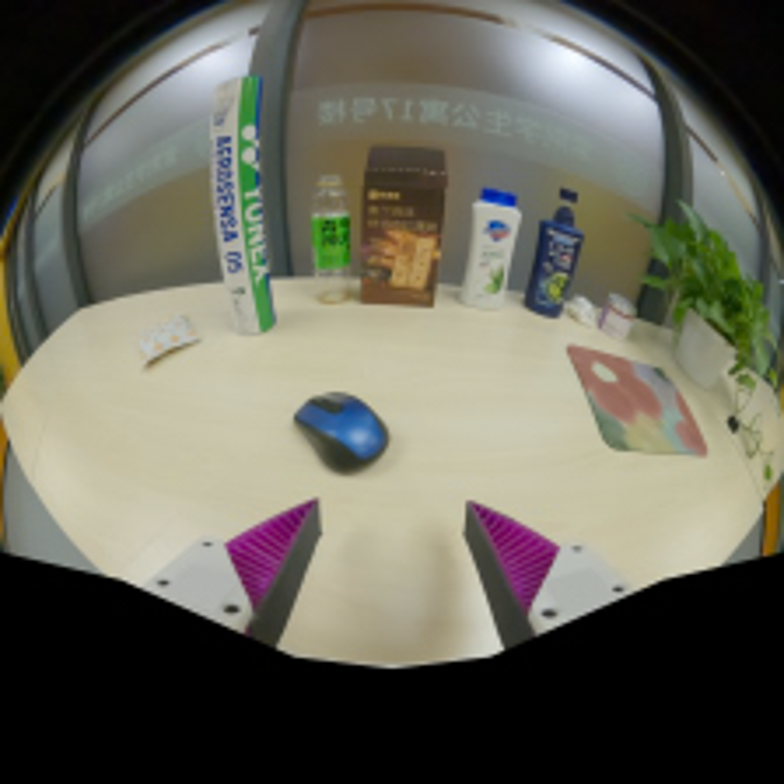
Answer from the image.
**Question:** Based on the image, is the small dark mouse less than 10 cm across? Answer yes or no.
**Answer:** yes

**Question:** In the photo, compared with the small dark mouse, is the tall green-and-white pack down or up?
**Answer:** up

